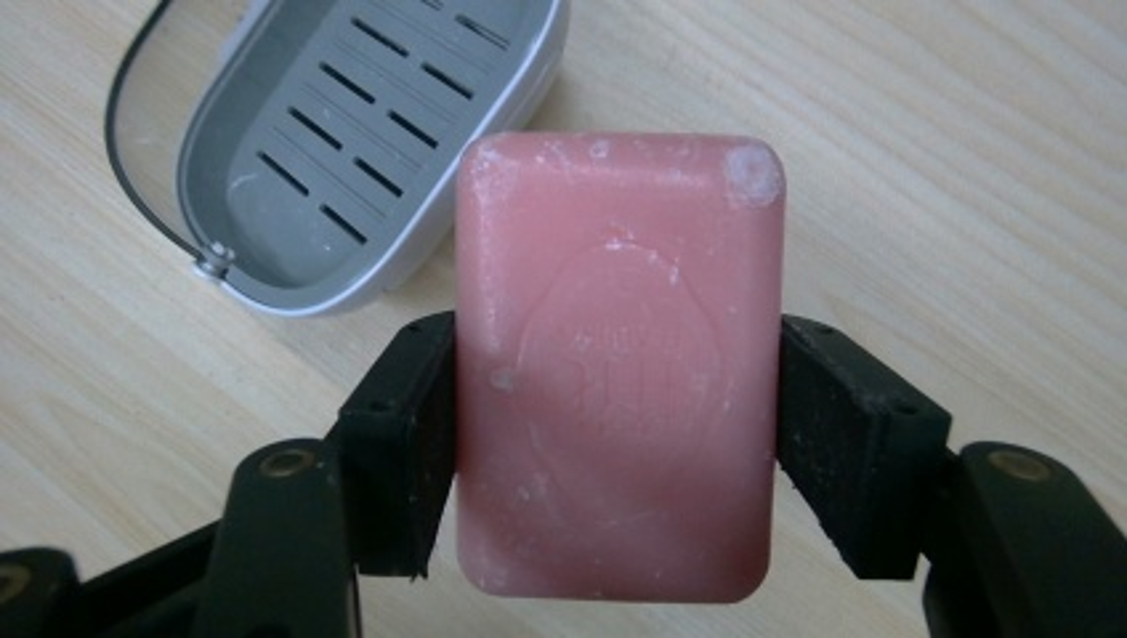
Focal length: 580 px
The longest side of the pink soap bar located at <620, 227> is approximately 0.07 metres.
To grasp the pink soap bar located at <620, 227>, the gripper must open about 0.05 metres.
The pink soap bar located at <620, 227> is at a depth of 0.08 metres.
